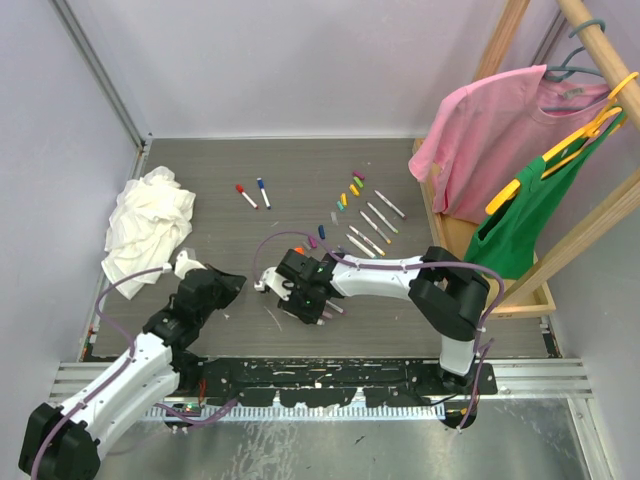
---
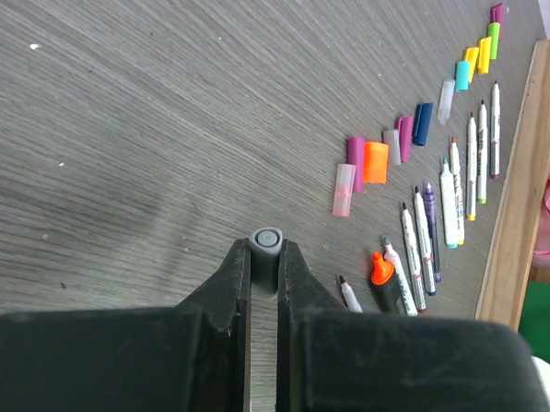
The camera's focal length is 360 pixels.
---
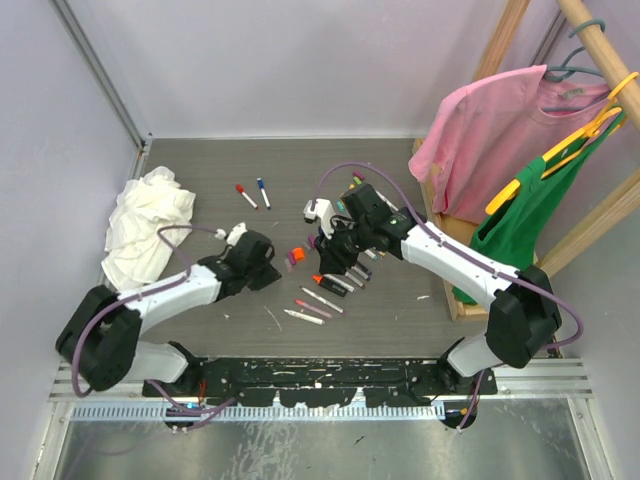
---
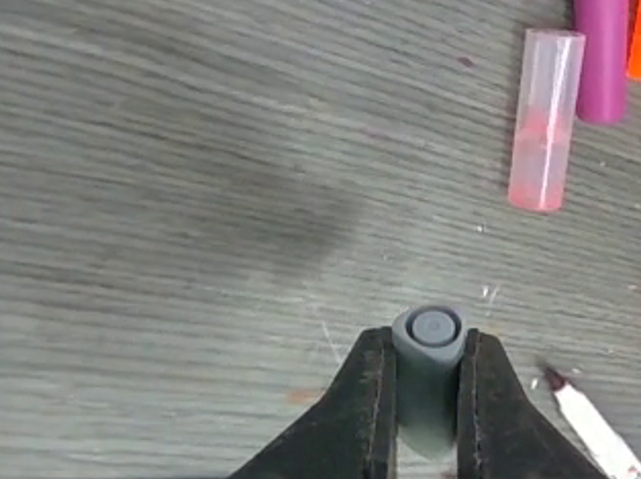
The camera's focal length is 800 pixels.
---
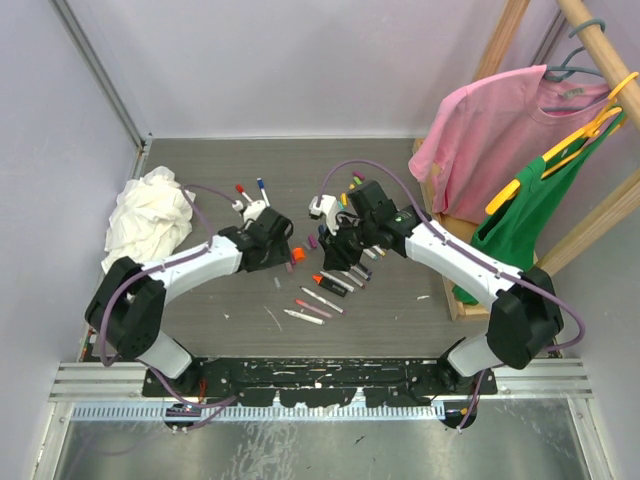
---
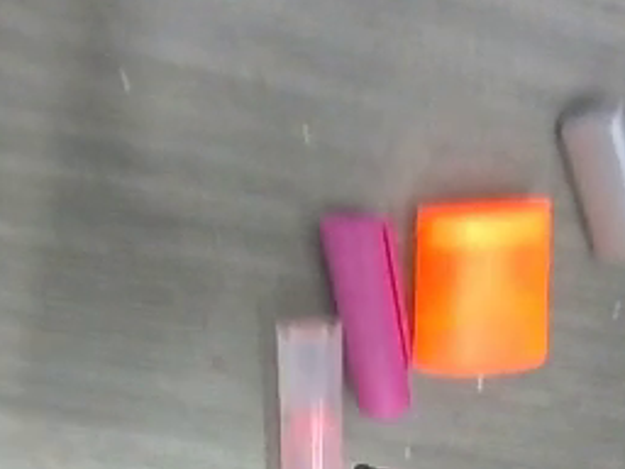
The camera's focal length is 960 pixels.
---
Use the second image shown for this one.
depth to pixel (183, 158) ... 18.3 cm
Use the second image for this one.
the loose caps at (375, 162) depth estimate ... 28.3 cm
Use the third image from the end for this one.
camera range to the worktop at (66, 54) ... 14.3 cm
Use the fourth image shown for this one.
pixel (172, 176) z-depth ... 15.6 cm
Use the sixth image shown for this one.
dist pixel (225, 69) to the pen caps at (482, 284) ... 6.3 cm
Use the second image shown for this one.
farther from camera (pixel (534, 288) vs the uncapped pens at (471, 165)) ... pixel (534, 288)
